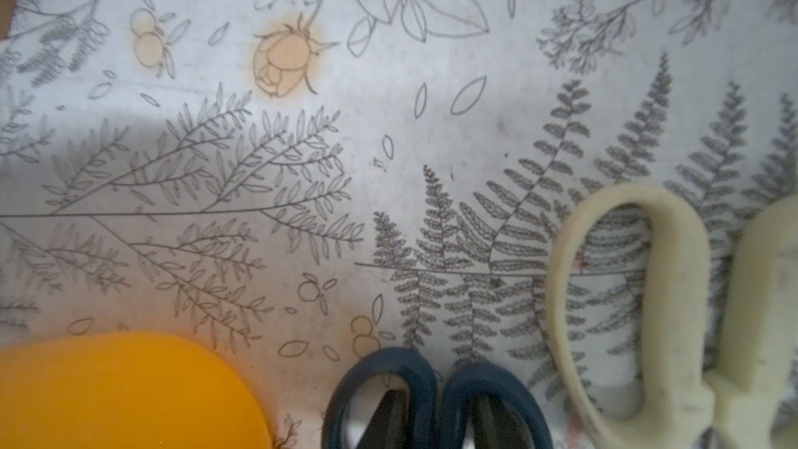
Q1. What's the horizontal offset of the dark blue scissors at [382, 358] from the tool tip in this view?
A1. 1.7 cm left.

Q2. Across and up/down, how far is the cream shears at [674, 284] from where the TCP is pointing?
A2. 5.8 cm right and 3.9 cm up.

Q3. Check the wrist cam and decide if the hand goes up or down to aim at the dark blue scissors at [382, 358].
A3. Up.

